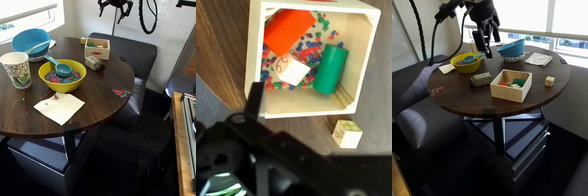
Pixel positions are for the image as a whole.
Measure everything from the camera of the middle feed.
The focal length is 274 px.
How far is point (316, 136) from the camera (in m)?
0.437
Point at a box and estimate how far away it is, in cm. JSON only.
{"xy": [361, 58], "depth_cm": 32.8}
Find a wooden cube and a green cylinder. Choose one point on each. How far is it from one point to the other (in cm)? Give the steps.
Wooden cube: pixel (293, 69), depth: about 33.0 cm
Green cylinder: pixel (331, 69), depth: about 35.1 cm
Offset in the image plane: about 4.9 cm
Depth offset = 35.1 - 33.0 = 2.1 cm
Total distance = sqrt(offset in the image plane^2 + depth offset^2) = sqrt(4.9^2 + 2.1^2) = 5.3 cm
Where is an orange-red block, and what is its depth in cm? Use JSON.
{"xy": [289, 30], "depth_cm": 30.5}
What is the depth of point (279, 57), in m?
0.339
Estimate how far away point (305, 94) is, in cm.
36.8
